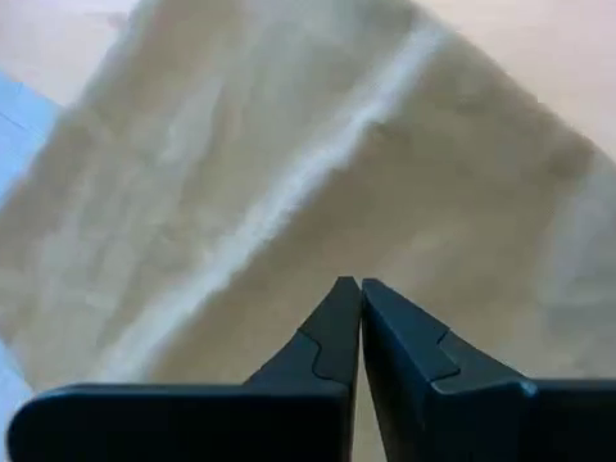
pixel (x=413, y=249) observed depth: 146 millimetres.
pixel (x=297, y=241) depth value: 161 millimetres.
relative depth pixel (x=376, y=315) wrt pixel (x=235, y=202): -91 millimetres.
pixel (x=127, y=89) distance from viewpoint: 199 millimetres.
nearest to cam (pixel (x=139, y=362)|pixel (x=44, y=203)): Pixel (x=139, y=362).
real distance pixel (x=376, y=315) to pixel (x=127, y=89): 173 millimetres.
